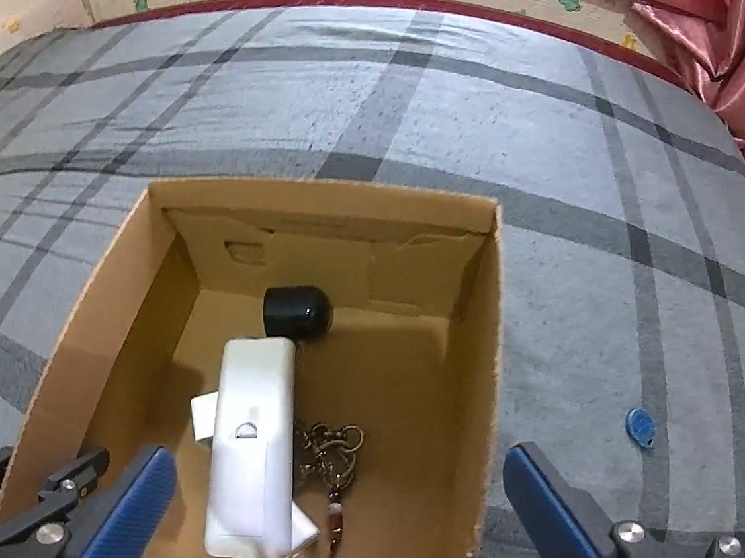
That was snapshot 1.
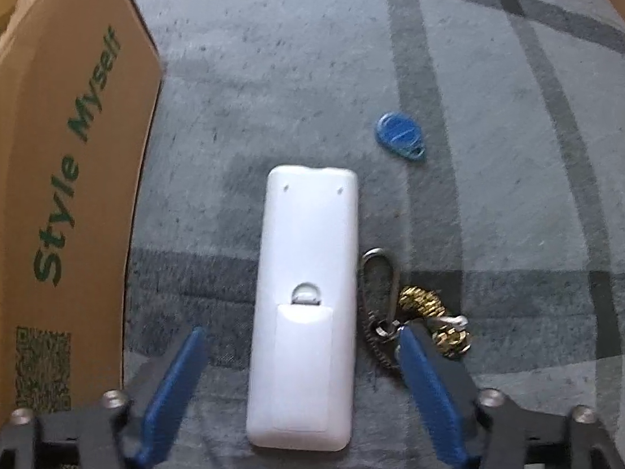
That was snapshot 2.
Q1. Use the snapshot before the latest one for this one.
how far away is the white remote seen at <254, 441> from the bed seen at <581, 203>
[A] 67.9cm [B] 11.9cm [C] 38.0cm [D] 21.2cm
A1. [C]

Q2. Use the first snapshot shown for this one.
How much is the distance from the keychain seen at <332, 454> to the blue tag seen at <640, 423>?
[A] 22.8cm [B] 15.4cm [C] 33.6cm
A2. [A]

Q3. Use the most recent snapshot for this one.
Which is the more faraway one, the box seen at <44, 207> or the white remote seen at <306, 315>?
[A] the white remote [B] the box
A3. [A]

